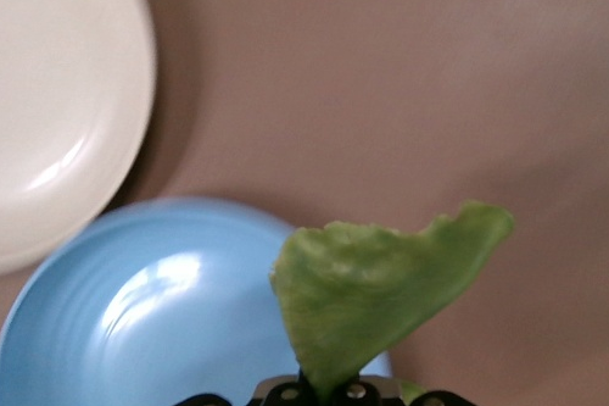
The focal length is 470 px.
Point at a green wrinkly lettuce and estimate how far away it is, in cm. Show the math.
Pixel: (375, 294)
Edges: (353, 224), (426, 321)
Apparent size = sqrt((426 - 353)^2 + (321 - 224)^2) = 121 px
True size: about 3.4 cm
Distance = focal length * true size / apparent size = 470 * 3.4 / 121 = 13.2 cm
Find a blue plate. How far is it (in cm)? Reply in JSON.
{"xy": [133, 324], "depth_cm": 24.6}
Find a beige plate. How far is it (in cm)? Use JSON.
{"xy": [46, 68], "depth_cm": 24.2}
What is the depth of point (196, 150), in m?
0.245
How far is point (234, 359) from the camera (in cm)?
24.2
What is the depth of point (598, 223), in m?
0.237
